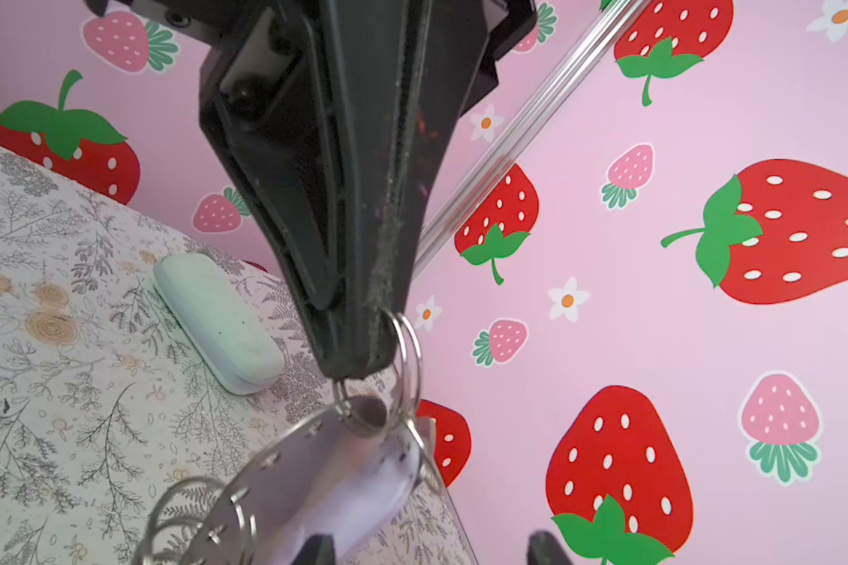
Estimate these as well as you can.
> Suppose a sheet of paper hides the photo's right half. Would most of the pale grey-green oblong case @ (218, 321) be hidden?
no
> Moving sideways at a steady speed, the pale grey-green oblong case @ (218, 321) would exit the picture quickest by heading which way, right or left?
left
